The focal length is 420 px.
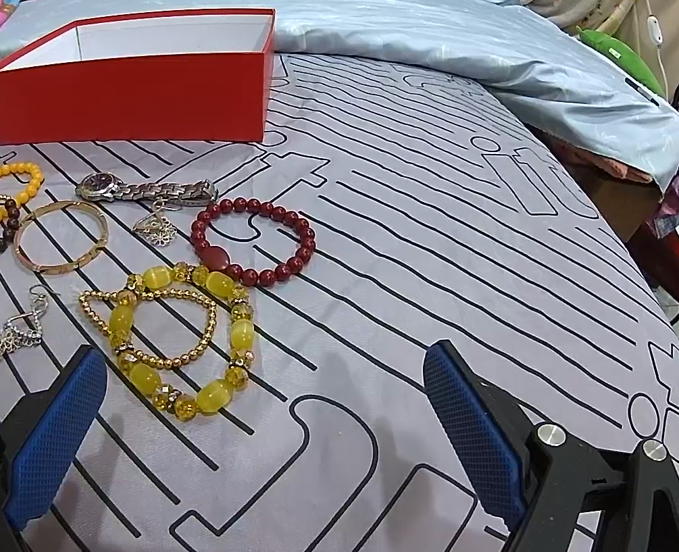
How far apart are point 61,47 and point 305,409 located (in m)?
0.421

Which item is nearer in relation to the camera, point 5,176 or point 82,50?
point 5,176

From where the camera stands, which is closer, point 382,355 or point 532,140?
point 382,355

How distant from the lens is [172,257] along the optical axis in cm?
19.7

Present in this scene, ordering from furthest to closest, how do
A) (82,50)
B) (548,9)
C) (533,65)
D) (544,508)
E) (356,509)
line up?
(548,9) → (533,65) → (82,50) → (356,509) → (544,508)

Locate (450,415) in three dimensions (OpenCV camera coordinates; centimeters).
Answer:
(3.0, 3.7, 10.4)

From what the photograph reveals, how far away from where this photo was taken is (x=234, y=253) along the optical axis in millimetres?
204

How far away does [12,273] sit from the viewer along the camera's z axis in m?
0.169

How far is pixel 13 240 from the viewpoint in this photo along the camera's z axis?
18.2cm

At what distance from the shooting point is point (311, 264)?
0.675ft

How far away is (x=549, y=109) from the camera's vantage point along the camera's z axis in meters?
0.478

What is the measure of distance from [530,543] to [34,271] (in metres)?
0.226

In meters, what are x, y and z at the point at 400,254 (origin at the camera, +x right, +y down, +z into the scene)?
(0.032, -0.011, 0.217)

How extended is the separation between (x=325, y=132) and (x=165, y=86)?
4.78 inches

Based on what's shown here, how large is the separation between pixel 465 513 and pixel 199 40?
0.449m

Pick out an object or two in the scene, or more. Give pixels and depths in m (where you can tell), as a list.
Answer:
- red bead bracelet (254, 242)
- pale blue cover (399, 5): 0.635 m
- open red box (129, 100): 0.241 m
- gold bangle (61, 236)
- yellow glass bracelet (183, 343)
- silver watch (146, 189): 0.222 m

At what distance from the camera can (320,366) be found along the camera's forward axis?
6.56 inches

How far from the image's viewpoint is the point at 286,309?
7.25 inches
